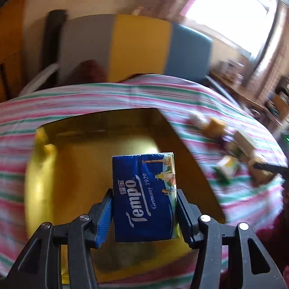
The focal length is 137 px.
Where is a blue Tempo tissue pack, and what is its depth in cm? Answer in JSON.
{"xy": [145, 200], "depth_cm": 10.0}
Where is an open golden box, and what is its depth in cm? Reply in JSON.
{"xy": [76, 168], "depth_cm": 23.1}
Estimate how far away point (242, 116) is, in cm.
56.5
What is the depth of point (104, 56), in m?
0.695
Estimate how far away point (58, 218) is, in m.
0.171
